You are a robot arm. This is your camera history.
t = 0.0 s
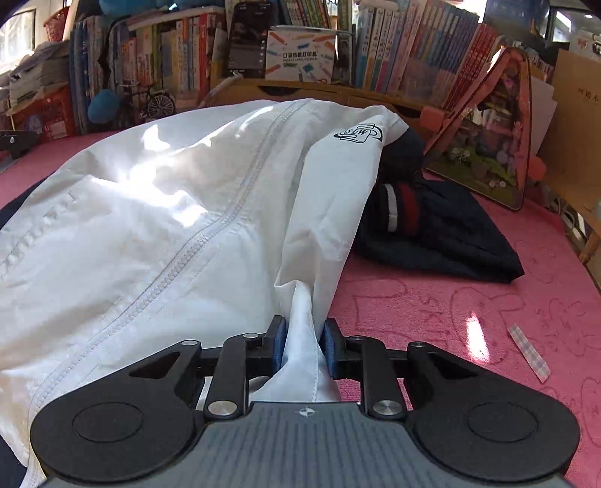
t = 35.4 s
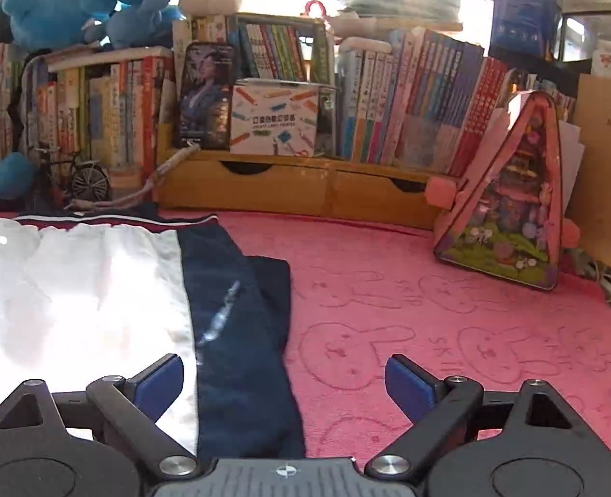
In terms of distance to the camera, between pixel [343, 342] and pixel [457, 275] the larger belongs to pixel [457, 275].
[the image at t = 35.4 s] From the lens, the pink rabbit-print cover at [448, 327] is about 31.0 centimetres away.
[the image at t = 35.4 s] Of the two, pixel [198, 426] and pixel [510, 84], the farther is pixel [510, 84].
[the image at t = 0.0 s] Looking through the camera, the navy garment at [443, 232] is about 23.4 centimetres away.
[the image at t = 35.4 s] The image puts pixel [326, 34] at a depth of 48.0 centimetres.
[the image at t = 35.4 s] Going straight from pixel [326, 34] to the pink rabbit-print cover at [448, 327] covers 44.0 centimetres.
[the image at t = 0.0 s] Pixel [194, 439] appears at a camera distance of 4.5 centimetres.
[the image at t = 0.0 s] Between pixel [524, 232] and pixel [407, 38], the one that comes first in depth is pixel [524, 232].
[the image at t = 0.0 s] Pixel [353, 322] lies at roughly 18.8 centimetres from the camera.
